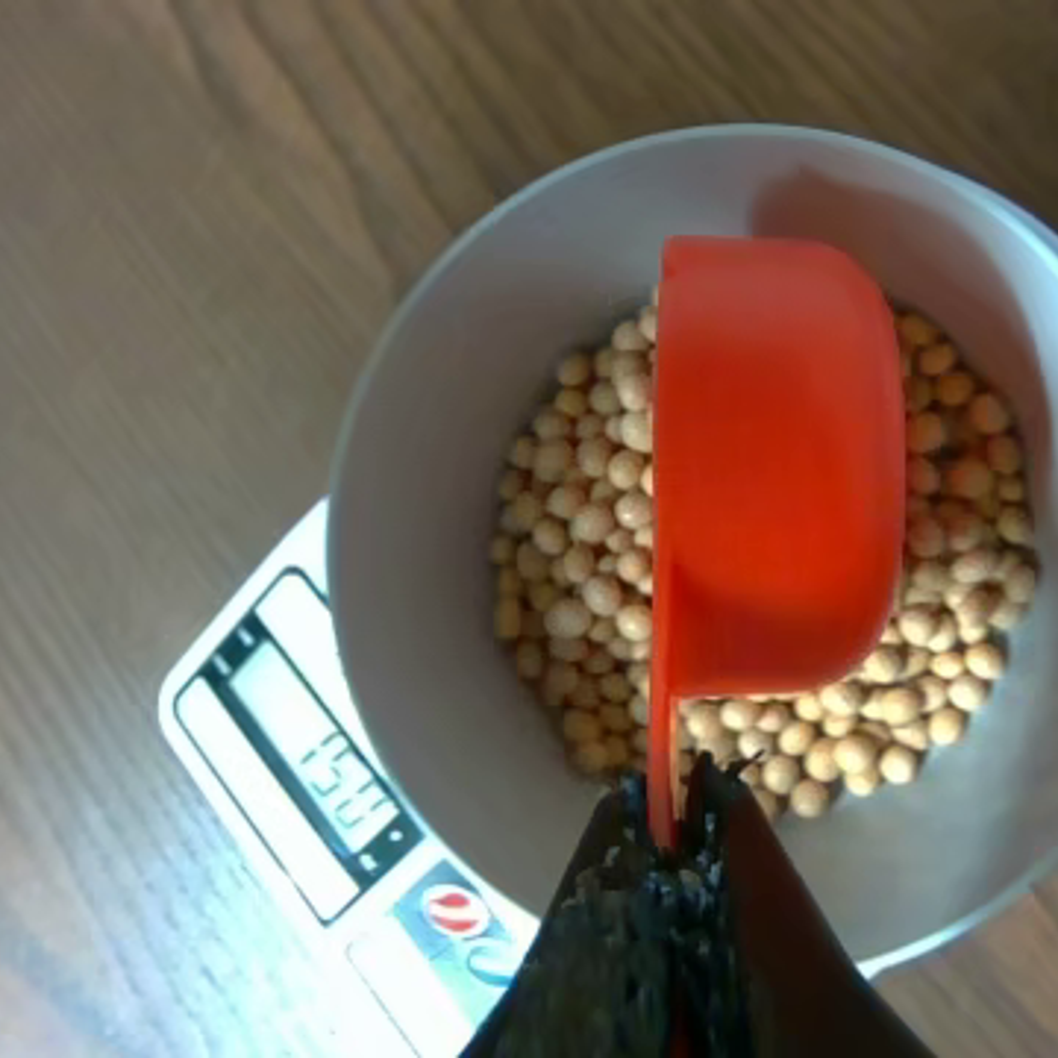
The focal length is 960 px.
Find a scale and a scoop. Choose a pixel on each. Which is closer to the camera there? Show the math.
Scale: at (368, 883), depth ≈ 21.6 cm
Scoop: at (780, 424), depth ≈ 10.8 cm
Depths: 10.8 < 21.6
Closer to the camera: scoop
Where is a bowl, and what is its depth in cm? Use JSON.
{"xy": [924, 853], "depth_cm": 13.9}
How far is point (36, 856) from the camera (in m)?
0.259
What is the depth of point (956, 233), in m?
0.132
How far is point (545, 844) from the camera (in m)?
0.149
